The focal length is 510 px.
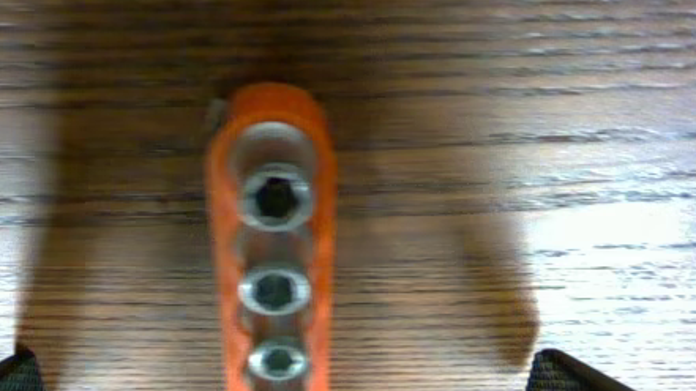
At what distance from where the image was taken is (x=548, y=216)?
0.088 meters

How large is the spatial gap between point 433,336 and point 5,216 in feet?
0.252

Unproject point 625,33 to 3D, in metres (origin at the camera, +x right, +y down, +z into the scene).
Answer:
(0.038, -0.022, 0.075)

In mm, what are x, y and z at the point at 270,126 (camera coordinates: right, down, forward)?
(-9, -8, 61)

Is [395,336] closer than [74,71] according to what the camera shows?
No

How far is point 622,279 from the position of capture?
0.316 feet

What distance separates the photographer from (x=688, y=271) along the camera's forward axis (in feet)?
0.319

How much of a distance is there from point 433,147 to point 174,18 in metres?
0.041

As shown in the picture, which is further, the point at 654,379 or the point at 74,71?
the point at 654,379

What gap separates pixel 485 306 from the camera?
0.096 meters

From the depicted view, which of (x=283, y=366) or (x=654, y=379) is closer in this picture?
(x=283, y=366)

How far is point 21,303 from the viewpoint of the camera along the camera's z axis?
0.083 m

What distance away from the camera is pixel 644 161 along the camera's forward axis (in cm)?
8.5

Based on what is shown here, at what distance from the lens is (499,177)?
0.083m

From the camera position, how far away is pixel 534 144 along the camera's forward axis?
8.1cm

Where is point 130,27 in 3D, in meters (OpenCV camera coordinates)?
(-0.029, -0.022, 0.065)

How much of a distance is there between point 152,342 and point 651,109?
0.090m

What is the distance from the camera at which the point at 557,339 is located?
0.102 meters

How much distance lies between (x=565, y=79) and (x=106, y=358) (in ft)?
0.298

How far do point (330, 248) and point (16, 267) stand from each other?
0.053 meters

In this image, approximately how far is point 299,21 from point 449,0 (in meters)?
0.020
